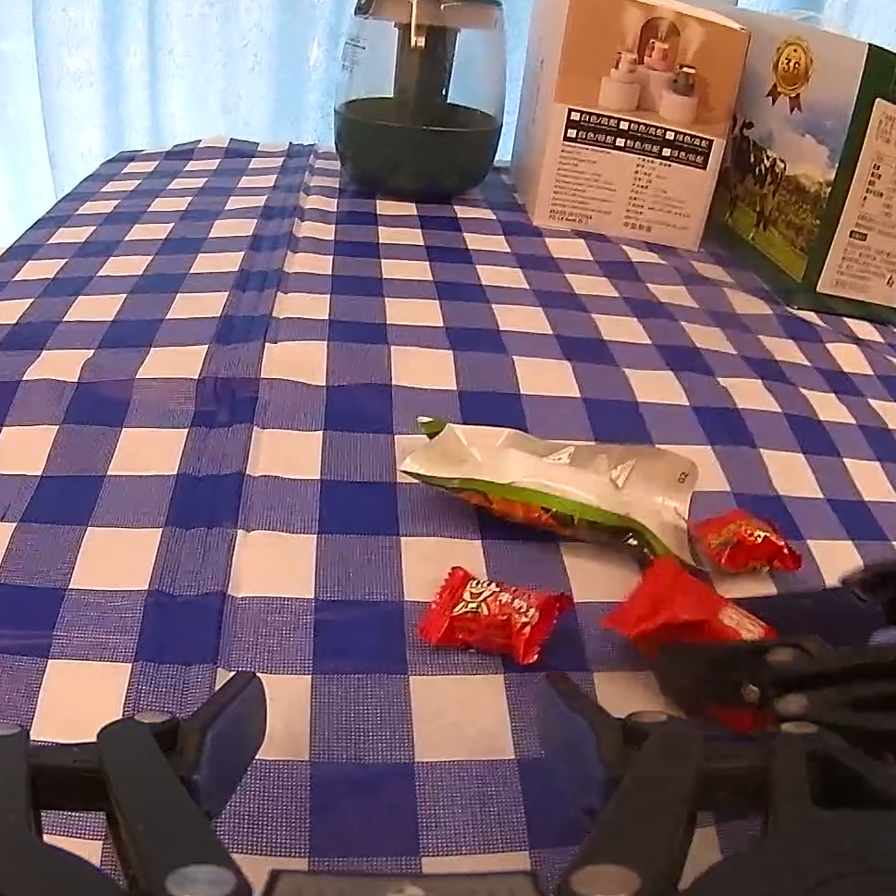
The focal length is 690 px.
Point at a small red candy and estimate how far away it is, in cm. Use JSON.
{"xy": [493, 618], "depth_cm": 19.7}
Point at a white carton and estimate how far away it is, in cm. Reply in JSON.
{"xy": [632, 109], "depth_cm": 39.2}
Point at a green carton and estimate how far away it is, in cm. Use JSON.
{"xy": [853, 165], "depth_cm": 33.4}
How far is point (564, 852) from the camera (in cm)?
16.2
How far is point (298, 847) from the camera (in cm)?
15.8
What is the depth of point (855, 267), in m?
0.389
